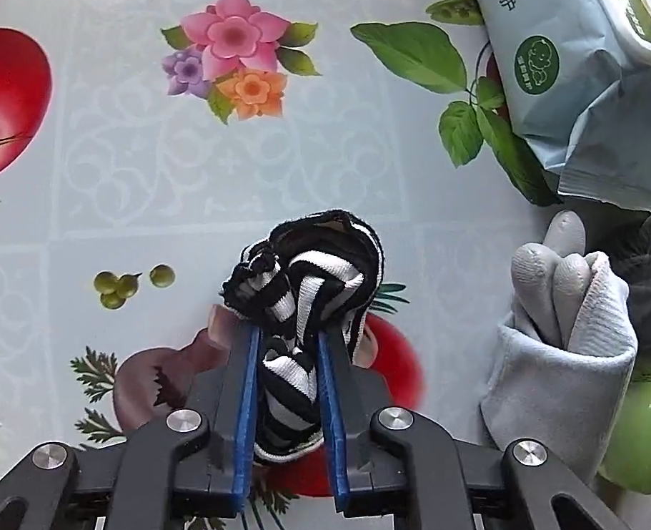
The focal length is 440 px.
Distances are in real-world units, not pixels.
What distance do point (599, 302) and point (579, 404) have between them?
32mm

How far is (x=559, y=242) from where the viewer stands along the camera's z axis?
143mm

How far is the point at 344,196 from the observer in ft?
0.488

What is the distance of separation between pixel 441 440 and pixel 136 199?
112mm

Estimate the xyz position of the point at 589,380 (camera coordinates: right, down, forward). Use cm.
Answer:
(7.9, 3.6, 11.2)

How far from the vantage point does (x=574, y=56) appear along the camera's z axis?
130mm

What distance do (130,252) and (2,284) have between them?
0.047 meters

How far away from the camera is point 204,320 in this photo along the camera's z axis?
0.133 m

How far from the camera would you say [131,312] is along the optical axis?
127 mm

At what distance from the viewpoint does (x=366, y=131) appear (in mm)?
154

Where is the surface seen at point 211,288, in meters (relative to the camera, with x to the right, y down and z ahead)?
(-0.035, 0.008, 0.134)

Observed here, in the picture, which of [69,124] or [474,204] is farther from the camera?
[474,204]

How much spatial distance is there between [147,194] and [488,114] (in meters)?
0.140

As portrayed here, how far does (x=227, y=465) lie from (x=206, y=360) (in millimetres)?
60

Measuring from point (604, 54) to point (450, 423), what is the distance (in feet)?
0.472

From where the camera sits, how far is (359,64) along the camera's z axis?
0.157 meters

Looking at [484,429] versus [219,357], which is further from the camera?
[484,429]

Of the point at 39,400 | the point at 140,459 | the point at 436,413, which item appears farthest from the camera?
the point at 436,413

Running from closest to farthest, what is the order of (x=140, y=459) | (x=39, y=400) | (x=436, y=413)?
(x=140, y=459) < (x=39, y=400) < (x=436, y=413)

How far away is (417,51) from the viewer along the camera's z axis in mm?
165

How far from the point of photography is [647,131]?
0.141 meters

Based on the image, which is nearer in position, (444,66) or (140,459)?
(140,459)

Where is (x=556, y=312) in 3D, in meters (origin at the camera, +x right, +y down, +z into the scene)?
(0.077, 0.017, 0.132)
